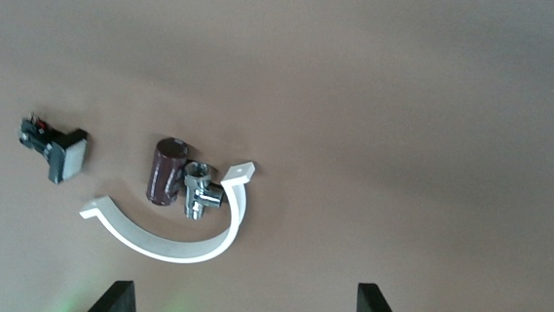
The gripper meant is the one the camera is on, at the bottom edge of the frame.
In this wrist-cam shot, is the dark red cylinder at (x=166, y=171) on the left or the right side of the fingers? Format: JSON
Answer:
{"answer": "left"}
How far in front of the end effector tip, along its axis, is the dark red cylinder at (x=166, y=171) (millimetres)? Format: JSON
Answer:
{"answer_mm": 177}
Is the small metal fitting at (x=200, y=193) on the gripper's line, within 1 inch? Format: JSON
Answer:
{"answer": false}
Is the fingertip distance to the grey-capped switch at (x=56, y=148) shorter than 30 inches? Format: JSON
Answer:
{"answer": true}
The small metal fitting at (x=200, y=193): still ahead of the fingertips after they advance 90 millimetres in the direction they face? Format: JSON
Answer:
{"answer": true}
